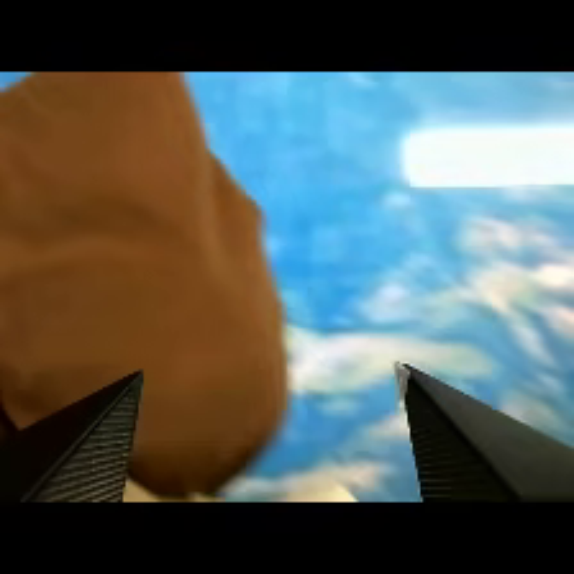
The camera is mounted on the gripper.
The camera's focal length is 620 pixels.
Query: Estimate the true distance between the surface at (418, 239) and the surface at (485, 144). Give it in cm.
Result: 5.6
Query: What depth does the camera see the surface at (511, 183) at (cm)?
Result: 30.0
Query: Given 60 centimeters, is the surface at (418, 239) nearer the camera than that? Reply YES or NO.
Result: YES.
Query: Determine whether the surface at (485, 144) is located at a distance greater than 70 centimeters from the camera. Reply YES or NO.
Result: NO.
